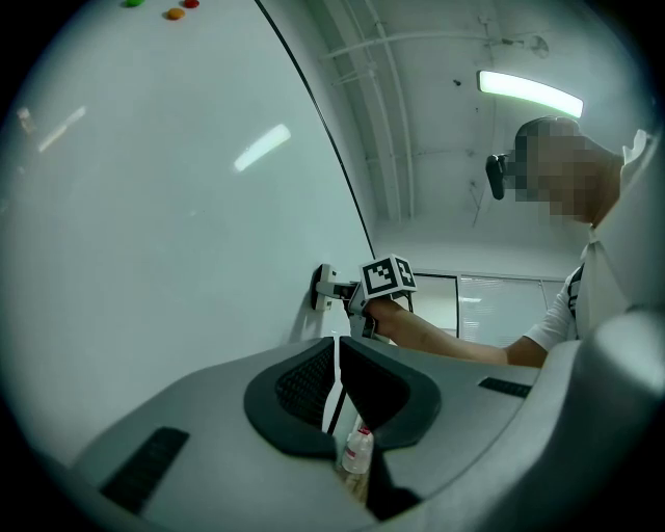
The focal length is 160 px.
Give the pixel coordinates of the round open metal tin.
not in the image
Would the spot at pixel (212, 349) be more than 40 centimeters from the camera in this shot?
no
